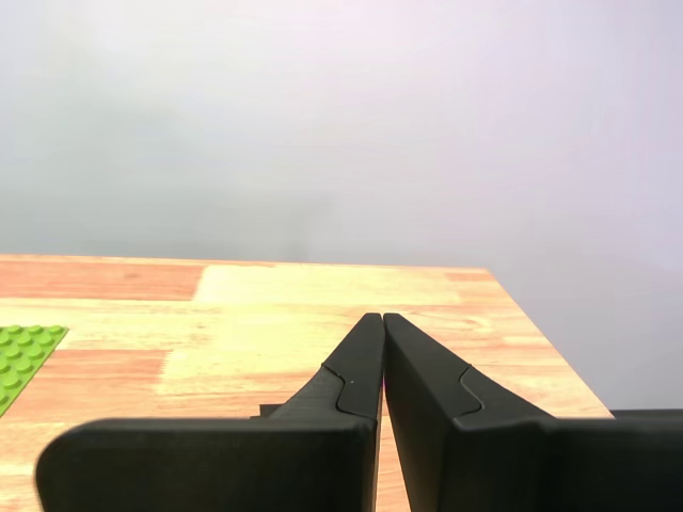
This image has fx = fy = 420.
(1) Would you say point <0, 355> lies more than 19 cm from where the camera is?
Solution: yes
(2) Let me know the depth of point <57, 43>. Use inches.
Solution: 32.9 in
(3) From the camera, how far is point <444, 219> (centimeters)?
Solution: 109.0 cm
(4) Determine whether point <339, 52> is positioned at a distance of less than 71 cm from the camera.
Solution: no
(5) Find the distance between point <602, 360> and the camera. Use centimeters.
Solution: 134.2 cm
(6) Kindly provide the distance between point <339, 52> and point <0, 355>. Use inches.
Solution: 31.7 in
